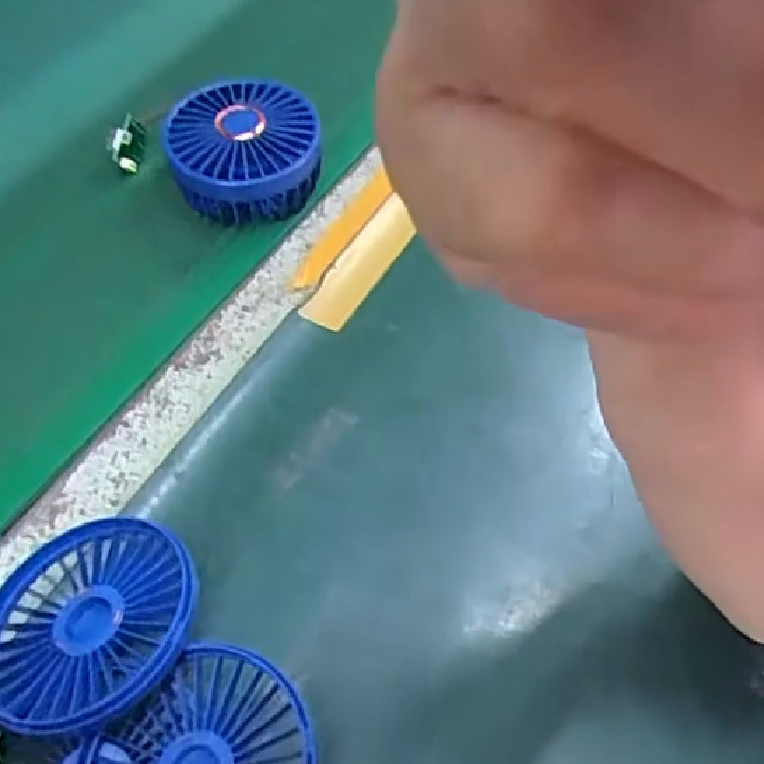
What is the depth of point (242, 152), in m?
0.45
